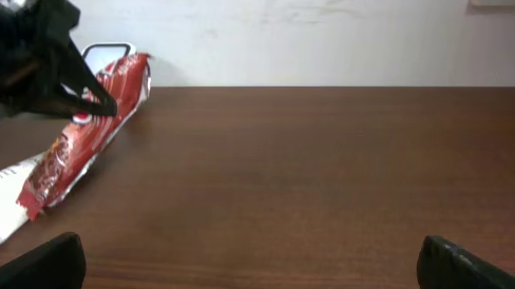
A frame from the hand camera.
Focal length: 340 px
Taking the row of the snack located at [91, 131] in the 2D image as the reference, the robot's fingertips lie below it.
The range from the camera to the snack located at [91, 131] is 34.8 cm.
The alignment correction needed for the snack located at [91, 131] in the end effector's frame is 16.3 cm to the left and 7.8 cm down.
